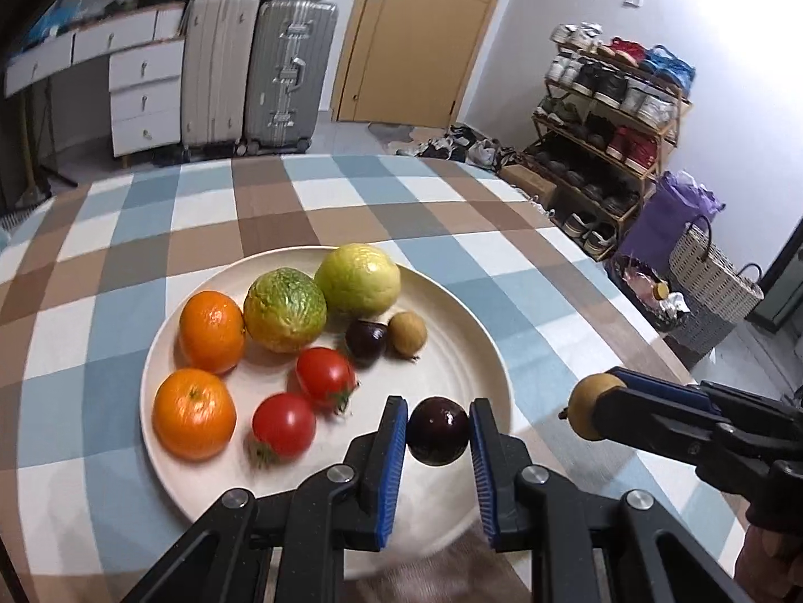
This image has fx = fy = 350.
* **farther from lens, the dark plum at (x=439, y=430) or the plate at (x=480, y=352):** plate
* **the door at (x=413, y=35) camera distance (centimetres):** 165
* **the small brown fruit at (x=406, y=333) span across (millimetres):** 24
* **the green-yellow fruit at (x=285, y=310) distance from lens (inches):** 6
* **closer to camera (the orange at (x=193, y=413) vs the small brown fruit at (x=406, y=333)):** orange
